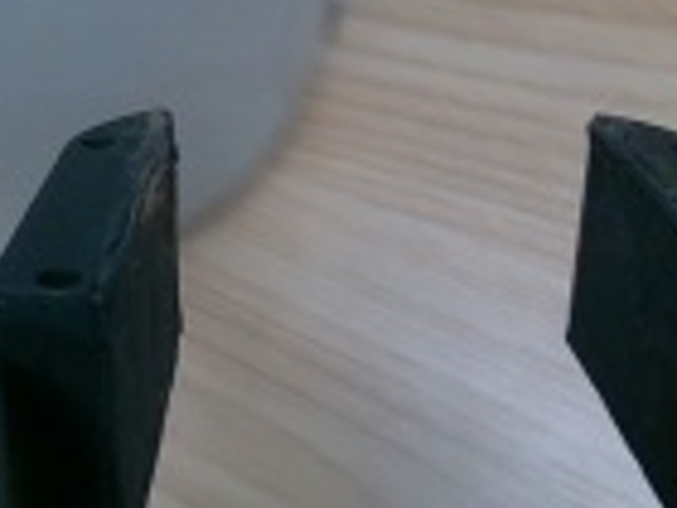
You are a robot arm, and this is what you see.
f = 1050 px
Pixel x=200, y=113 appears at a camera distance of 18.5 centimetres.
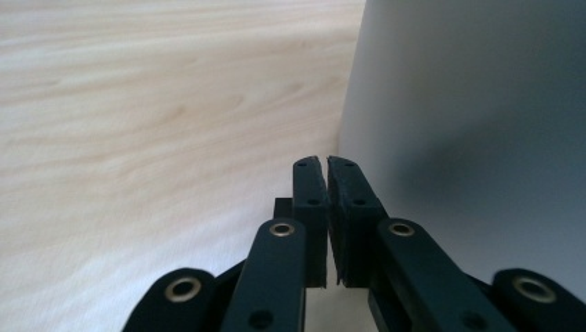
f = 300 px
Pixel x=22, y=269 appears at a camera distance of 12.9 centimetres.
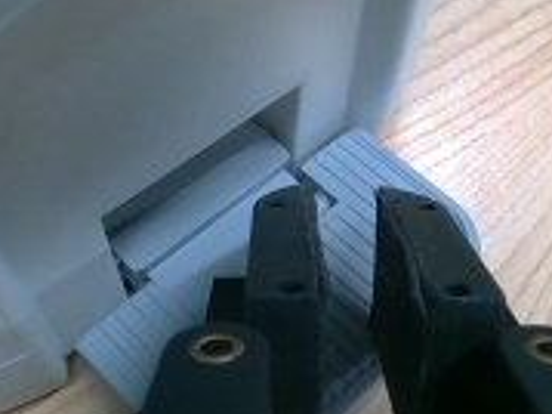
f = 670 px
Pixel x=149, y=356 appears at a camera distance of 9.4 centimetres.
